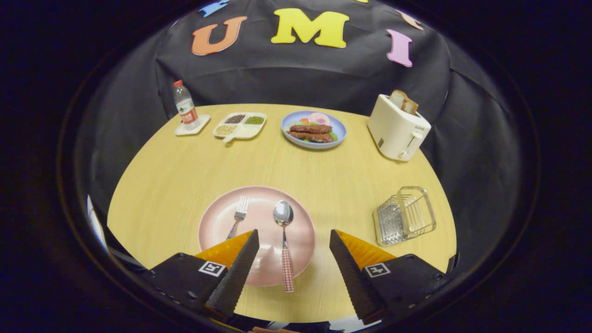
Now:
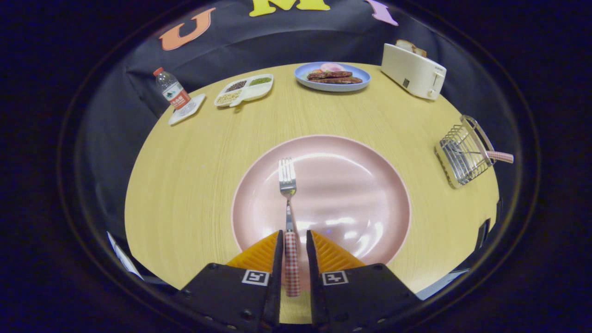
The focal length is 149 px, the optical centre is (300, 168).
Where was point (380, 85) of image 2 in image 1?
[355, 142]
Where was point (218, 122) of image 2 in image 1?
[212, 149]
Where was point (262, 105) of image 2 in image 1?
[247, 146]
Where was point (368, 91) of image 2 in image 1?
[339, 149]
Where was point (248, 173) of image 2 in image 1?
[217, 201]
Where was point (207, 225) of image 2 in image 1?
[183, 224]
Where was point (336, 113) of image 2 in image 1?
[297, 168]
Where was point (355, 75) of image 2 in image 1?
[333, 130]
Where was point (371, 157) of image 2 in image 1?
[300, 210]
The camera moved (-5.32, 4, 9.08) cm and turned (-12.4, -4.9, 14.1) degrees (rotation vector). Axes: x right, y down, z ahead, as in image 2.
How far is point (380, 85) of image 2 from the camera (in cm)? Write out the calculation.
In image 1: (355, 142)
Lens distortion: too large to triangulate
Estimated depth ≈ 31.1 cm
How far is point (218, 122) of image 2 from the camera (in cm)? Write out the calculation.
In image 1: (212, 149)
Lens distortion: too large to triangulate
Estimated depth ≈ 27.9 cm
